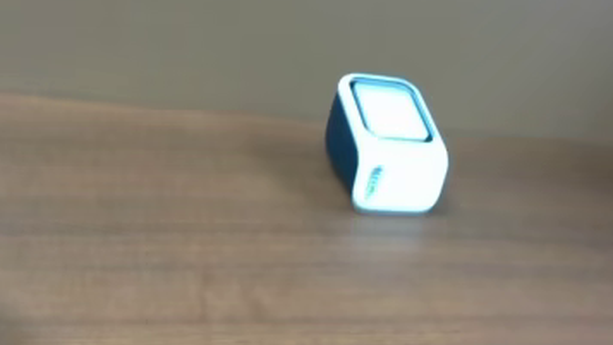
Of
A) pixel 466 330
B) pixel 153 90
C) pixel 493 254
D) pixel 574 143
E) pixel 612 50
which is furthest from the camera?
pixel 574 143

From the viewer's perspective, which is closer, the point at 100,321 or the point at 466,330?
the point at 100,321

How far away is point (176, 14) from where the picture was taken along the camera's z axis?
56.7 centimetres

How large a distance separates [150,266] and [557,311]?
0.315m

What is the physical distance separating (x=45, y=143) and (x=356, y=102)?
0.948 feet

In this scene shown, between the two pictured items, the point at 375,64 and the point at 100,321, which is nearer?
the point at 100,321

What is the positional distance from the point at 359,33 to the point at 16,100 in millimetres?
375

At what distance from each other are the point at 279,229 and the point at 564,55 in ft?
1.554

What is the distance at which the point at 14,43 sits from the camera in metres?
0.534

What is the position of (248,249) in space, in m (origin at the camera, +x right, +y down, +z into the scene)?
(-0.046, 0.059, 0.425)

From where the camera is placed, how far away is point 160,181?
47.9 cm

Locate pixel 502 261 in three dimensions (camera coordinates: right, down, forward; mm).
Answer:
(167, 78, 500)

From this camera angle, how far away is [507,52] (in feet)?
2.319

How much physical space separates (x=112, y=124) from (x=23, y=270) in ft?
0.774

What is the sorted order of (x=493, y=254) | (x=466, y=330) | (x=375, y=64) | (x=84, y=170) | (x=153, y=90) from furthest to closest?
(x=375, y=64), (x=153, y=90), (x=493, y=254), (x=84, y=170), (x=466, y=330)

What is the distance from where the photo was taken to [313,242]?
1.488ft

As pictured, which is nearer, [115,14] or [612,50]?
[115,14]

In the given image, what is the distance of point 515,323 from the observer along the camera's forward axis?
1.399 ft

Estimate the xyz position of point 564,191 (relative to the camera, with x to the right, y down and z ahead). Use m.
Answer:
(0.287, 0.022, 0.662)

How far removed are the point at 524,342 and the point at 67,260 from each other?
1.073 feet

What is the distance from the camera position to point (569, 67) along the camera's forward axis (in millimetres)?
744

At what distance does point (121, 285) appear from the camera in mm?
356

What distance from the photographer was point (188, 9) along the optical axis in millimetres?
568
